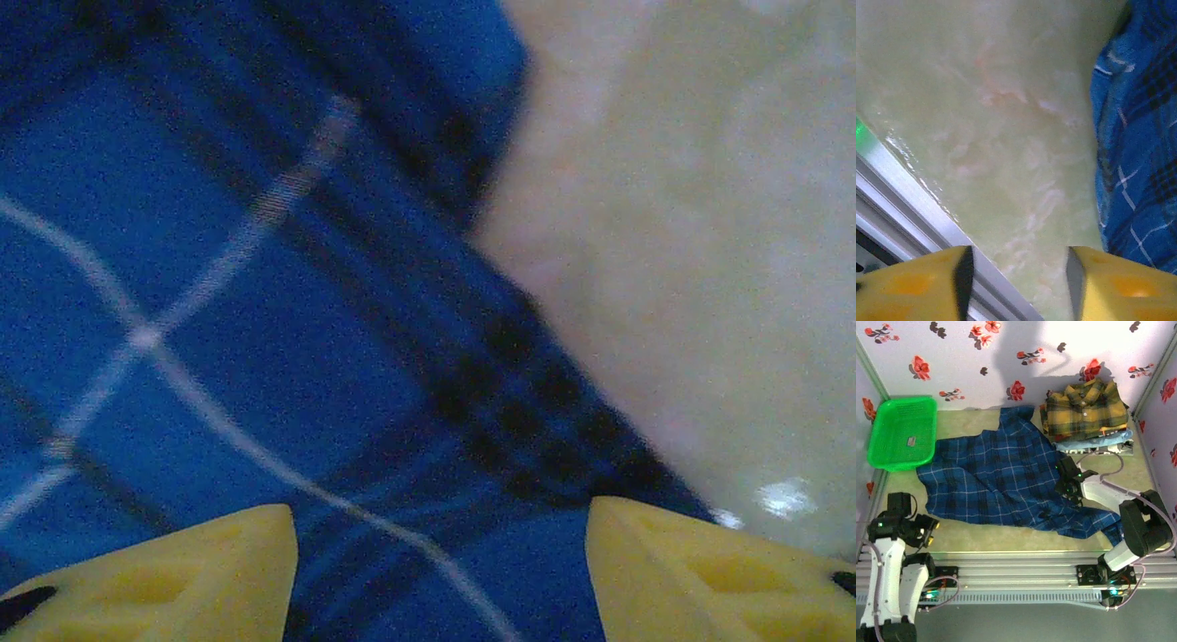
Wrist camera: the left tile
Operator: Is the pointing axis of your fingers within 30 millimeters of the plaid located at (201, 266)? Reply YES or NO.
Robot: NO
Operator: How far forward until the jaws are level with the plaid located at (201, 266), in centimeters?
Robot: about 2.9 centimeters
